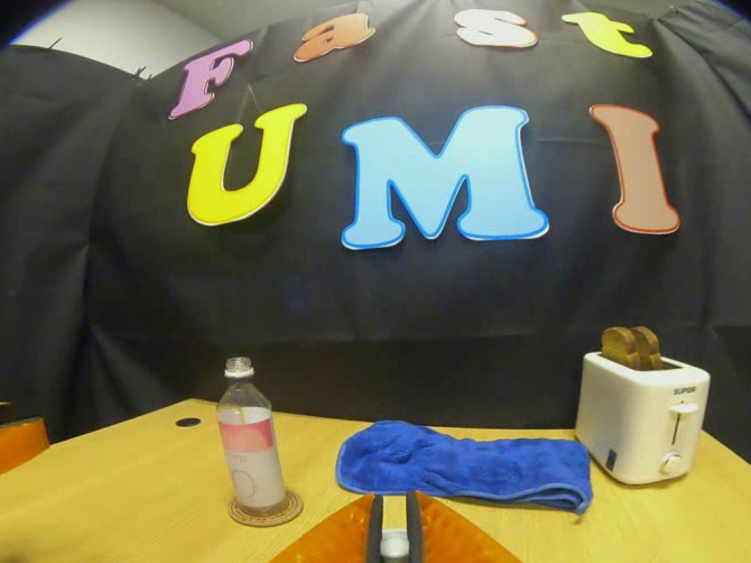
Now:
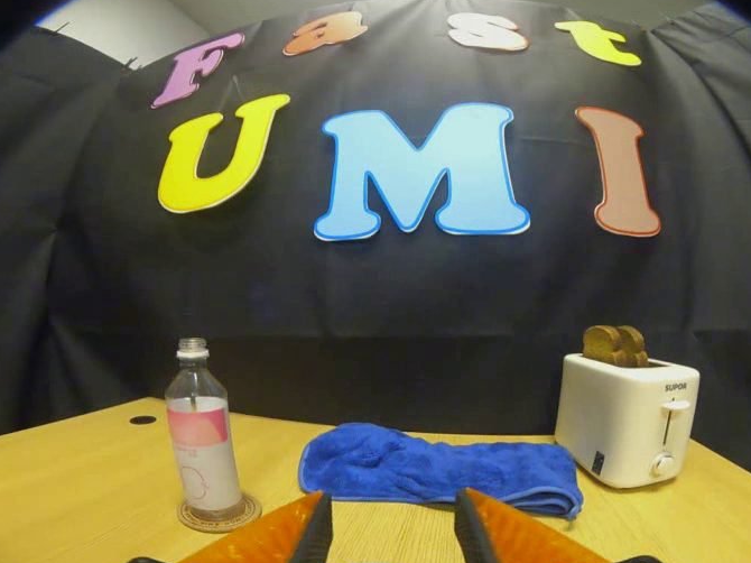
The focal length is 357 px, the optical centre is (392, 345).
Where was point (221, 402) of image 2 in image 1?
[266, 412]
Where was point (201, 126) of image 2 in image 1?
[221, 137]
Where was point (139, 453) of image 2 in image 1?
[188, 455]
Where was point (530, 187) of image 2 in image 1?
[548, 190]
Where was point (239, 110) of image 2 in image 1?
[257, 121]
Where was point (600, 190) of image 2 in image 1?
[617, 189]
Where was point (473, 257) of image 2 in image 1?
[495, 261]
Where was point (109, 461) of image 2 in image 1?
[158, 463]
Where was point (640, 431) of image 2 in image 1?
[650, 431]
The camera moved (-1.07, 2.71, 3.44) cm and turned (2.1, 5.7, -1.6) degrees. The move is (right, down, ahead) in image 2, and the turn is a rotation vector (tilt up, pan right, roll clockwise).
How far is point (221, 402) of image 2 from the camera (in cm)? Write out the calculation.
Same point in image 1: (266, 412)
Lens distortion: too large to triangulate
Depth ~ 29.5 cm
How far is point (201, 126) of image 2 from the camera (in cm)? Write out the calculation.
Same point in image 1: (221, 137)
Lens distortion: too large to triangulate
Depth ~ 59.3 cm
